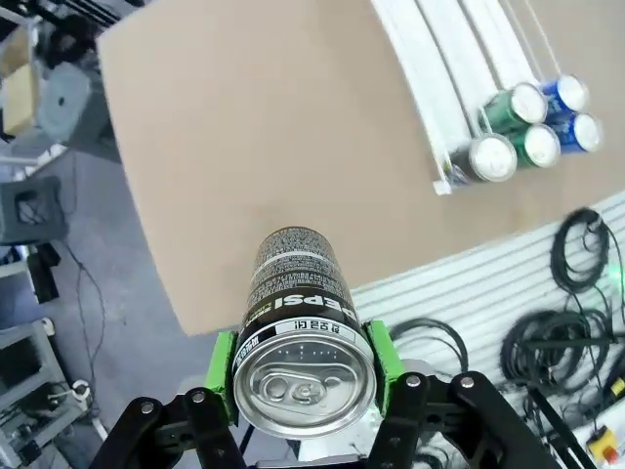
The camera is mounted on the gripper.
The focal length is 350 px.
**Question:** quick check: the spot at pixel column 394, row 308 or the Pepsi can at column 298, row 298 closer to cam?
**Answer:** Pepsi can at column 298, row 298

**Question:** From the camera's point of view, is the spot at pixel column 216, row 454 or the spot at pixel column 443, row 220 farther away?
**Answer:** spot at pixel column 443, row 220

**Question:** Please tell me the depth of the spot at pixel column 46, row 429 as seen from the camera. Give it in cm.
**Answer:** 130.7

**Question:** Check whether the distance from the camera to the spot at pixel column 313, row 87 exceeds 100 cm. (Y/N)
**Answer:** N

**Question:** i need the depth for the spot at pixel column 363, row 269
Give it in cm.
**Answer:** 53.2

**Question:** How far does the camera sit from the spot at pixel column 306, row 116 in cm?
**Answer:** 50.9

